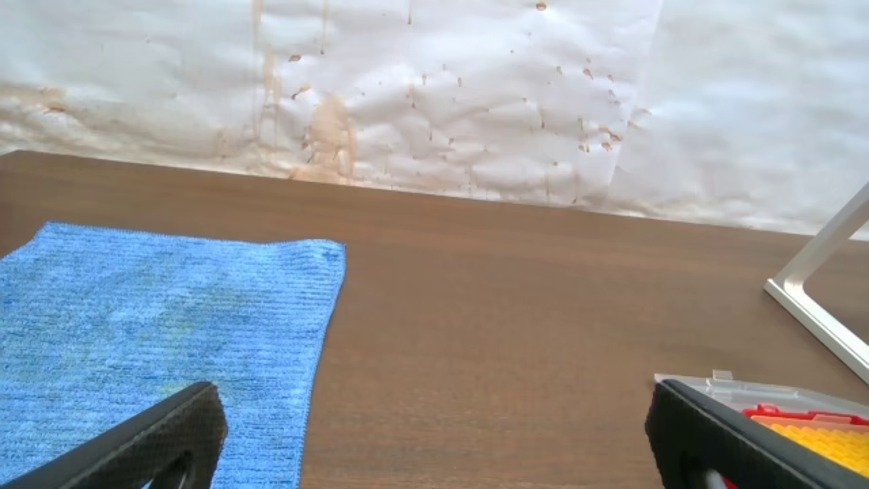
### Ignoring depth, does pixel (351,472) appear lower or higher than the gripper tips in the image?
lower

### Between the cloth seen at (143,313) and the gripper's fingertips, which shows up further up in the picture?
the cloth seen at (143,313)

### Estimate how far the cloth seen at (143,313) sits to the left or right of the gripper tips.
left 24.0 cm

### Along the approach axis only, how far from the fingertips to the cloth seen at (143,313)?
20.3 cm

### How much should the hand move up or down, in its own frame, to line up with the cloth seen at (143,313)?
down 13.0 cm

